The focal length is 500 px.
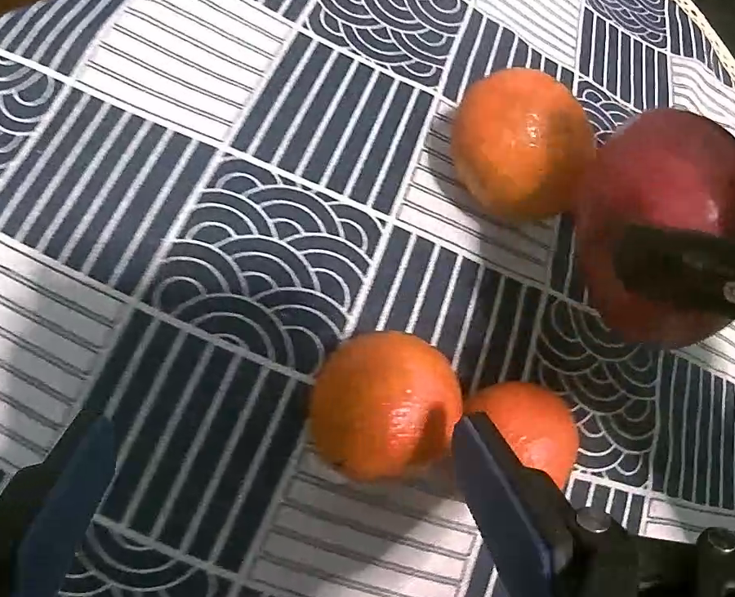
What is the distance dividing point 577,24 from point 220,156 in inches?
9.71

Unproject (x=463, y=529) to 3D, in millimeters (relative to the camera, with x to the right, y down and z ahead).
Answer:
(37, 83, 166)

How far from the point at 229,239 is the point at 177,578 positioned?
0.122 m

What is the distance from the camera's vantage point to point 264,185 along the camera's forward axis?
0.190m

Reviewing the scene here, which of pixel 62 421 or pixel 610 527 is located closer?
pixel 610 527

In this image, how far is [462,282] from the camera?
0.201 metres

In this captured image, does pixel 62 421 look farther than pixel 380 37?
No

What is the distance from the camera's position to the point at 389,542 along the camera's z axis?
159 millimetres

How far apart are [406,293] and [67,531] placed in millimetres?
146

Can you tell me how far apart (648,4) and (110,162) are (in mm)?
385

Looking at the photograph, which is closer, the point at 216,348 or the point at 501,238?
the point at 216,348

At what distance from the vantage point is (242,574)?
14.3 centimetres

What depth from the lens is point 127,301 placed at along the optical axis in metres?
0.160

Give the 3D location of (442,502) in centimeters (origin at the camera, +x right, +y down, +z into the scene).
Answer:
(2.9, 7.3, 16.8)

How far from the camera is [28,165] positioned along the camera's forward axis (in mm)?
159

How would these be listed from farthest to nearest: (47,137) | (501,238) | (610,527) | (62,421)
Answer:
(501,238)
(47,137)
(62,421)
(610,527)

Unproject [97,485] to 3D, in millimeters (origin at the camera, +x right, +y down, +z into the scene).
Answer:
(-56, 41, 90)

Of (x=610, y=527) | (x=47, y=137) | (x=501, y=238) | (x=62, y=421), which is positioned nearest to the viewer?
(x=610, y=527)

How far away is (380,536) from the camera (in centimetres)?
15.9

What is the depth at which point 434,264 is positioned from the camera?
201mm

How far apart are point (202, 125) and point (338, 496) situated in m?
0.152

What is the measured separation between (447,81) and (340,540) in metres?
0.207

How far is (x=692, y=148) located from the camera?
4.64 inches
